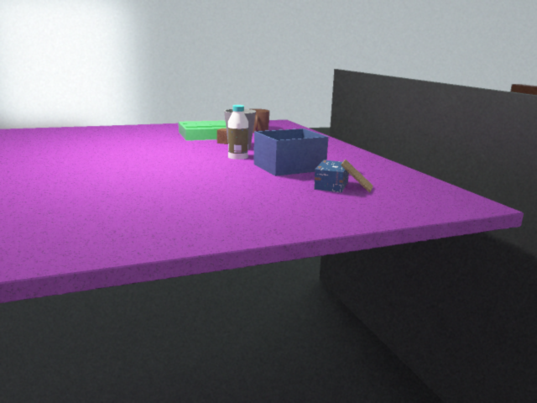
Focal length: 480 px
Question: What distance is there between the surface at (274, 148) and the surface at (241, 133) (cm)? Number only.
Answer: 17.4

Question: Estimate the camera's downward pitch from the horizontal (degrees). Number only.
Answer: 19

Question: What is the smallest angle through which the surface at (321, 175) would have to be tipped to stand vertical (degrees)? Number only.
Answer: 1

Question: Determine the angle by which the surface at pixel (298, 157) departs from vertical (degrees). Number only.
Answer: 0

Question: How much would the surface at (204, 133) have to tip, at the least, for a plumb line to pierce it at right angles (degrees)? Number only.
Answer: 90

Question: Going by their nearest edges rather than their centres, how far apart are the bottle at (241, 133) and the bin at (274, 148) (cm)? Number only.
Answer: 6.2

